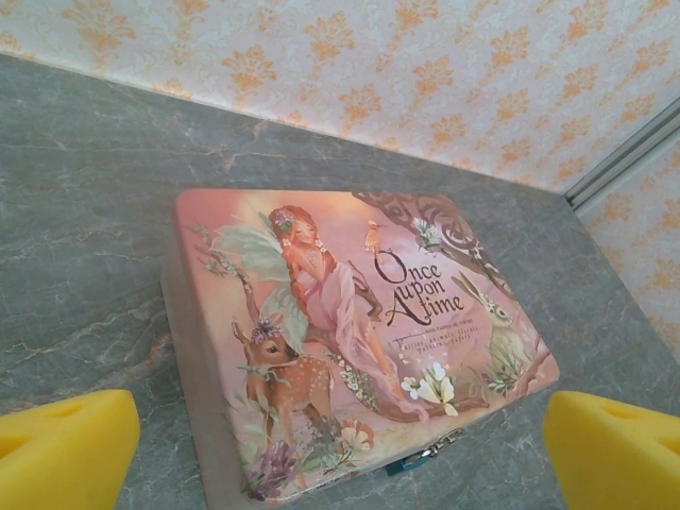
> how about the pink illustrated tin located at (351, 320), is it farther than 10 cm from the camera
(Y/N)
Y
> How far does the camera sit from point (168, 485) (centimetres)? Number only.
23.2
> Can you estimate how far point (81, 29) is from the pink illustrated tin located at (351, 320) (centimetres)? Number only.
37.4
